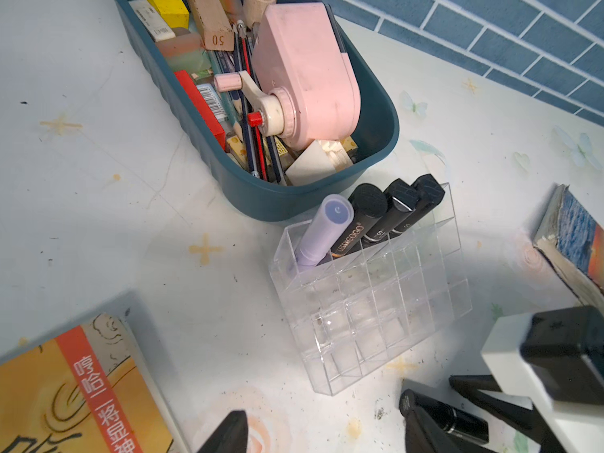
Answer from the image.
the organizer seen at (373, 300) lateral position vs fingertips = right 4.2 centimetres
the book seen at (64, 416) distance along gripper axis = 2.7 centimetres
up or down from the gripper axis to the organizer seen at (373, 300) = down
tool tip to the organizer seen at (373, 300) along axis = 13.7 centimetres
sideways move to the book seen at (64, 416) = left 13.3 centimetres
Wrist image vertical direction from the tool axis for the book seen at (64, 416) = down
